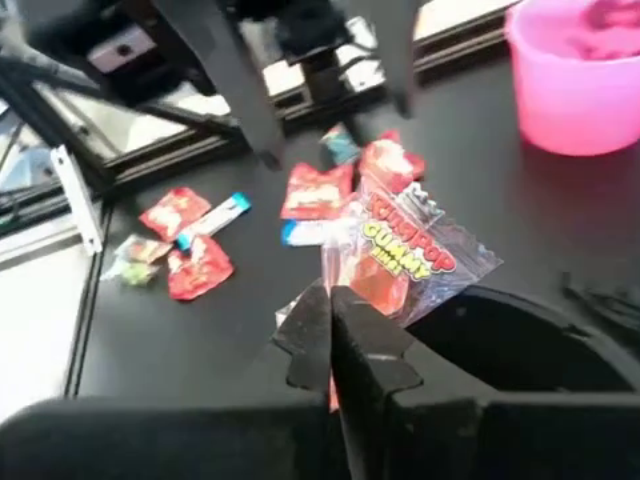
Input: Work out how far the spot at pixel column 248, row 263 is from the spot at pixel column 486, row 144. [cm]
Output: about 29.2 cm
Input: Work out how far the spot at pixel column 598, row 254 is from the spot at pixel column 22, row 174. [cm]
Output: about 257.1 cm
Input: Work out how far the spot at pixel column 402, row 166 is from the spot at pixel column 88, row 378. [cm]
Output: about 40.9 cm
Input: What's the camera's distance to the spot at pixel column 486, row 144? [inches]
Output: about 19.3 in
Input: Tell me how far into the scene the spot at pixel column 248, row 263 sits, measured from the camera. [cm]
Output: about 48.1 cm
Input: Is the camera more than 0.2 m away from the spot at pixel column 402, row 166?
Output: yes
